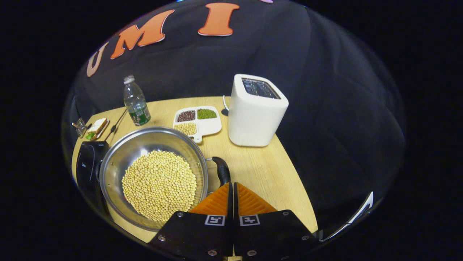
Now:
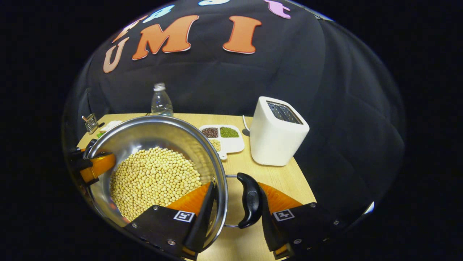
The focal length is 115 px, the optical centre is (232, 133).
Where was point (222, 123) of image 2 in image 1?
[201, 104]
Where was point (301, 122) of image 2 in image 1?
[279, 97]
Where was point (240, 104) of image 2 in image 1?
[219, 84]
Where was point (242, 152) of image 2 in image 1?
[220, 133]
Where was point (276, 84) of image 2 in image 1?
[256, 62]
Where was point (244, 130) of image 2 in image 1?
[223, 110]
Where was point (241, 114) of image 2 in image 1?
[221, 94]
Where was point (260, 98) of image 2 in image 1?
[236, 76]
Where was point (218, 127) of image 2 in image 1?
[196, 110]
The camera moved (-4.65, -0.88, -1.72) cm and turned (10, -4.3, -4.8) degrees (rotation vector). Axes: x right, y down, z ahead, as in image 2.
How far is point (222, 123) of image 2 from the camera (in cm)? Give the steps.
Same point in image 1: (201, 104)
Lens distortion: too large to triangulate
Estimated depth ≈ 51.4 cm
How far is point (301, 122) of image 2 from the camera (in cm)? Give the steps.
Same point in image 1: (279, 97)
Lens distortion: too large to triangulate
Estimated depth ≈ 26.7 cm
